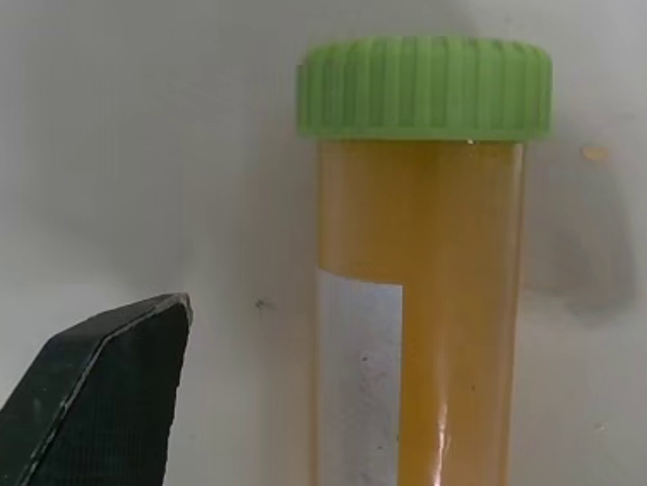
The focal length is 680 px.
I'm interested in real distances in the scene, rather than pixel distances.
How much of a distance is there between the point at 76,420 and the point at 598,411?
0.265ft

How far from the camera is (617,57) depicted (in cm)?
10.2

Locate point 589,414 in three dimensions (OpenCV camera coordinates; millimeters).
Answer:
(44, 28, 108)

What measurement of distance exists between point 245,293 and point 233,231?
10 millimetres

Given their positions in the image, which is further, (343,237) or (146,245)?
(146,245)

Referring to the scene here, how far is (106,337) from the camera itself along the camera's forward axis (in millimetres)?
75

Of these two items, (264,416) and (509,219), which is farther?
(264,416)

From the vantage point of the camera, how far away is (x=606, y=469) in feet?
0.352

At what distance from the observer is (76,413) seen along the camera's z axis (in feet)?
0.220

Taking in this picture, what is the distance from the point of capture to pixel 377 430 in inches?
3.55

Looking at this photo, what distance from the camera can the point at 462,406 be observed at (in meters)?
0.090

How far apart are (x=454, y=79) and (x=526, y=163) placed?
1.17 inches

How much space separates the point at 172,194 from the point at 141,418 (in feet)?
0.139

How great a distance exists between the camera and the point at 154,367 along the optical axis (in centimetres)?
8.8

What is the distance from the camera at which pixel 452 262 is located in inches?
3.48

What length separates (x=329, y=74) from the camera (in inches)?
3.46

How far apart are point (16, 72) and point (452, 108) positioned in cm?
7.4

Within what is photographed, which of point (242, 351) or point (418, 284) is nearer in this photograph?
point (418, 284)

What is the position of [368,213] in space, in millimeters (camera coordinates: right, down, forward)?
(6, -4, 89)

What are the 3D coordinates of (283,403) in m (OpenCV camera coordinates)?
(-0.007, 0.027, 0.113)

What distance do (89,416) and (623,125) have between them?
0.086 meters
